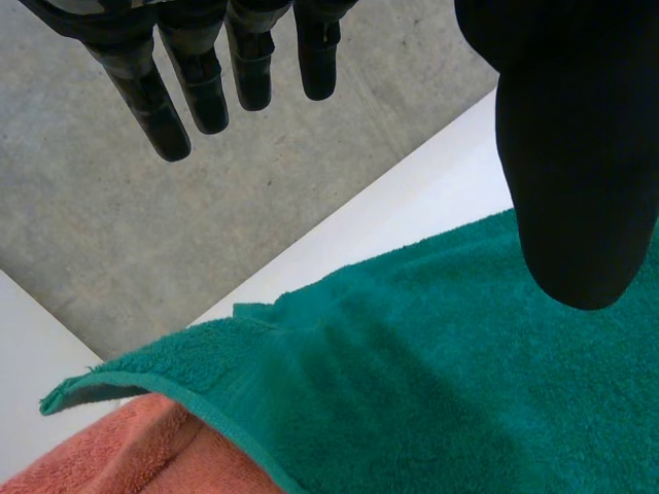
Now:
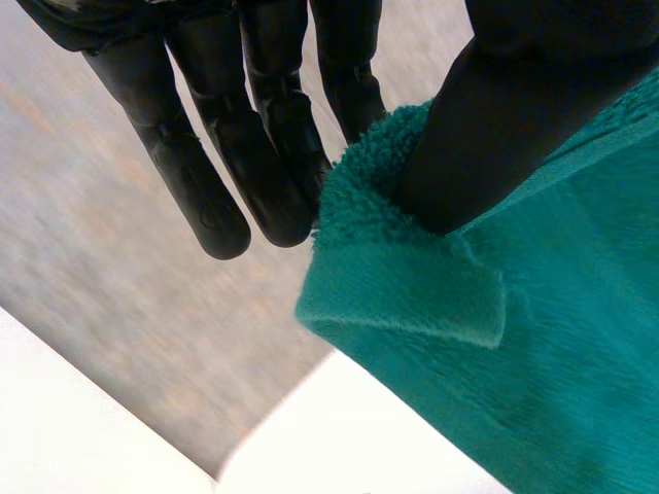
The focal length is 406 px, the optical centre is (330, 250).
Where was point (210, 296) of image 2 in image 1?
[135, 173]
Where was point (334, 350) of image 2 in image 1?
[273, 258]
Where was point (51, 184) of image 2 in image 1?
out of view
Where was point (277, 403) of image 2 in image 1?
[203, 308]
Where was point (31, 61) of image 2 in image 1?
out of view
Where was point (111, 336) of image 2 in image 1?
[8, 200]
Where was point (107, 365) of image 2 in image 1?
[1, 235]
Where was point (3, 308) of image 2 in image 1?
out of view
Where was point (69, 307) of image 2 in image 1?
out of view
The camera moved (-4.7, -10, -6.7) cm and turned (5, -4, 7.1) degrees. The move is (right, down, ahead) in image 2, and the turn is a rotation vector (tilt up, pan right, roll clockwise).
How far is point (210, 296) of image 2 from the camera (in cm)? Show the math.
Match in image 1: (135, 173)
Lens distortion: small
Without the rotation = (135, 173) rotated by (-5, 4, -7.1) degrees = (165, 233)
Parallax in y = 233 - 296 = -63 px
Pixels from centre = 233 - 250 = -17 px
Depth = (focal length * move down - pixels from centre * move ahead) / parallax = (406 * (-10) - (-17) * (-6.7)) / (-63) = (-4060 - 113.9) / (-63) = -4173.9 / (-63) = 66.3 cm
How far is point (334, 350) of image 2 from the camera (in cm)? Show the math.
Match in image 1: (273, 258)
Lens distortion: small
Without the rotation = (273, 258) rotated by (-5, 4, -7.1) degrees = (305, 299)
Parallax in y = 299 - 350 = -51 px
Pixels from centre = 299 - 250 = 49 px
Depth = (focal length * move down - pixels from centre * move ahead) / parallax = (406 * (-10) - 49 * (-6.7)) / (-51) = (-4060 - (-328.3)) / (-51) = -3731.7 / (-51) = 73.2 cm
